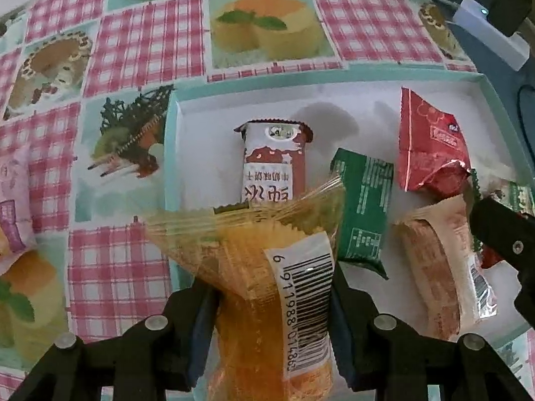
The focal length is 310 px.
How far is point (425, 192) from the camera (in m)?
0.210
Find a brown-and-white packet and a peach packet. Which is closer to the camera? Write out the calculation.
Brown-and-white packet: pixel (273, 163), depth ≈ 19.4 cm
Peach packet: pixel (442, 263), depth ≈ 16.1 cm
Depths: 16.1 < 19.4
Closer: peach packet
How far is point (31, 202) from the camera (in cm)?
21.0
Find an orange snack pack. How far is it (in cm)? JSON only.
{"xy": [268, 293], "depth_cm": 8.9}
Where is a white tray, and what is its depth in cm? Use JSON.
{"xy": [368, 89], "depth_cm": 24.1}
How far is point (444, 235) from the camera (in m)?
0.164
